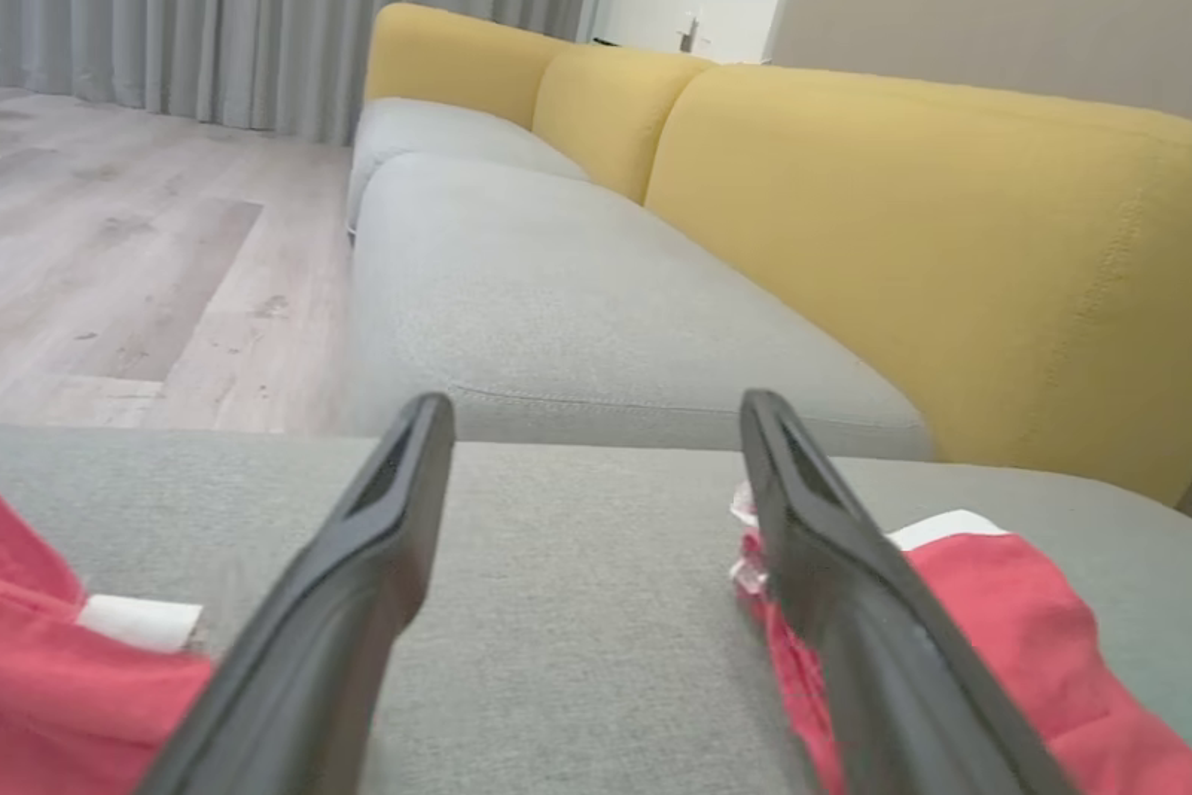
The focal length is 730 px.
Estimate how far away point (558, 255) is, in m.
0.86
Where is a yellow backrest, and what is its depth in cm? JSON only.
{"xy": [1037, 247], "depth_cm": 71.3}
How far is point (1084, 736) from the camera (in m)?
0.23
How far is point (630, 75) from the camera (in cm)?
180.7
